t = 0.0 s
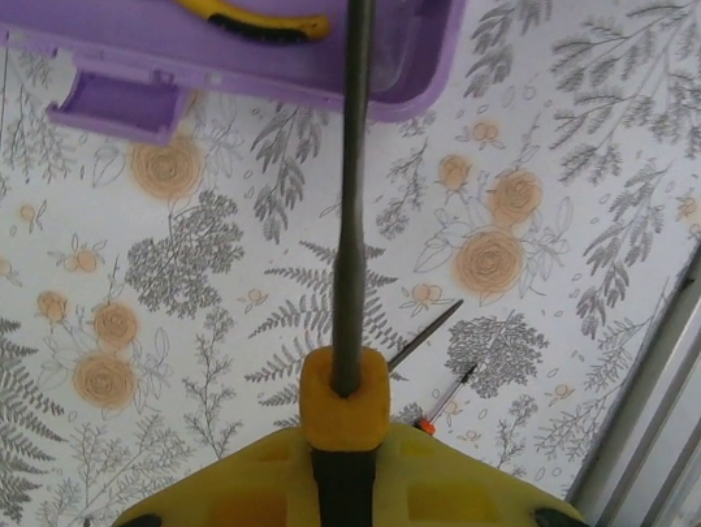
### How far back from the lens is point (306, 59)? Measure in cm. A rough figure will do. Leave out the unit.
26

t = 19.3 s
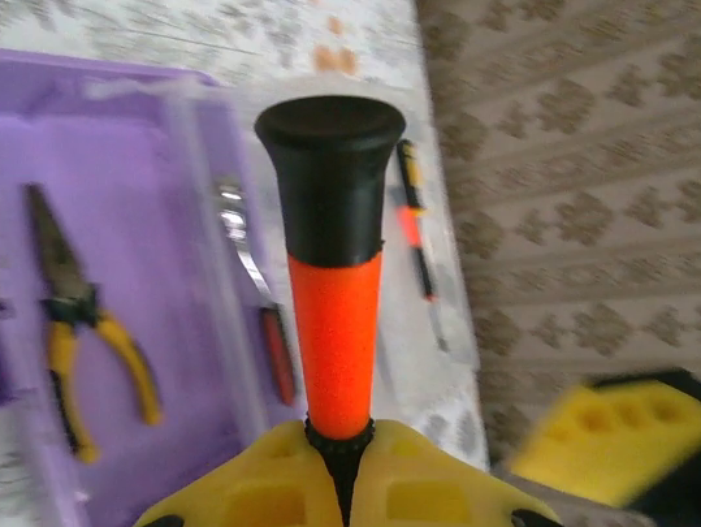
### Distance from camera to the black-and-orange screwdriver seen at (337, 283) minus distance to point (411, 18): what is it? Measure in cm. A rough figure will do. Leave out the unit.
-62

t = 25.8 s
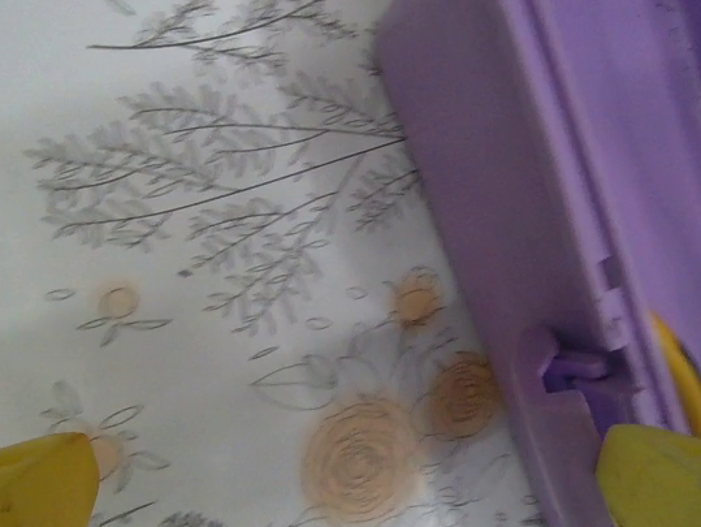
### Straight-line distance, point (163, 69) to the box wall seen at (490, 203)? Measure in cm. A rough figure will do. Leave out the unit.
10

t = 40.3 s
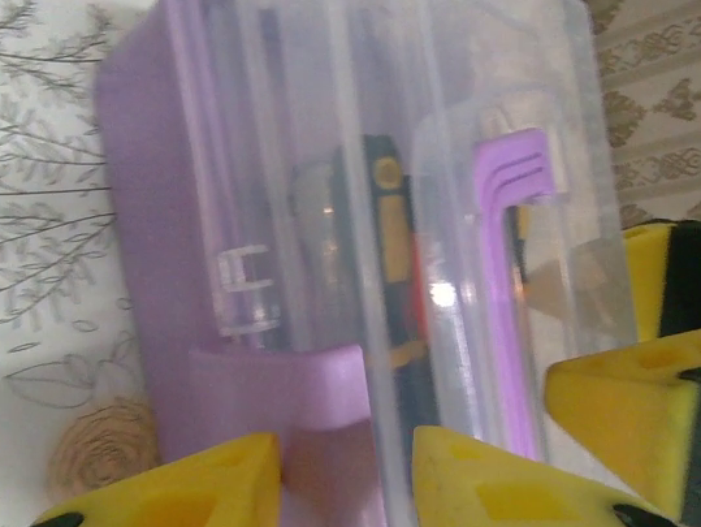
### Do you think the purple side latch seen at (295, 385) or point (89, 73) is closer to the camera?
purple side latch seen at (295, 385)

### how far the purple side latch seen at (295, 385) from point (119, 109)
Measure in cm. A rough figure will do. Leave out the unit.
11

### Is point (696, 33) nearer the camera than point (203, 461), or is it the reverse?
point (203, 461)

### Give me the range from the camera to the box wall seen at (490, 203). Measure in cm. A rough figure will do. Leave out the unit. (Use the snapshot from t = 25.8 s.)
13

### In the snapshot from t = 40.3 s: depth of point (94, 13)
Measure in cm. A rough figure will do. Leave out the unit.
18

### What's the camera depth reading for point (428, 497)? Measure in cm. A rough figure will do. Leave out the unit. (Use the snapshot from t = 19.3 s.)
7

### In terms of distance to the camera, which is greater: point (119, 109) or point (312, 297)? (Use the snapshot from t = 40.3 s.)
point (119, 109)

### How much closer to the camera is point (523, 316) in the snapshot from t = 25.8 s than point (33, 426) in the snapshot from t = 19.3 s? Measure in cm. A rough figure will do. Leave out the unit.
8

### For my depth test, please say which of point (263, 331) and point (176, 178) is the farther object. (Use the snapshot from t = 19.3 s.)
point (176, 178)

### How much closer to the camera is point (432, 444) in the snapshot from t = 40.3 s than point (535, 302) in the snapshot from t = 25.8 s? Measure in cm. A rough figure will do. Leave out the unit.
5

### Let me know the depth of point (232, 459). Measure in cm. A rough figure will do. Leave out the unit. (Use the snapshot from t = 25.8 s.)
15

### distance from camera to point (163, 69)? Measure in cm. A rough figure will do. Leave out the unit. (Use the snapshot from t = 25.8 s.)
14

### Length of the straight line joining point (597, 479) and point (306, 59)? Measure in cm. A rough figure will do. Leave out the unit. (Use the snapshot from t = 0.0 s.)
33

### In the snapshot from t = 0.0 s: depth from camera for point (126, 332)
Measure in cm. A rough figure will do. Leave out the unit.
31

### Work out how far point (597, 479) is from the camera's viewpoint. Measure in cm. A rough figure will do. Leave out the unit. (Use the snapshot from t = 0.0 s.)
34

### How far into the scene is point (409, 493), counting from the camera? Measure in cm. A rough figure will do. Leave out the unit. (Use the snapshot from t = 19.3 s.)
7

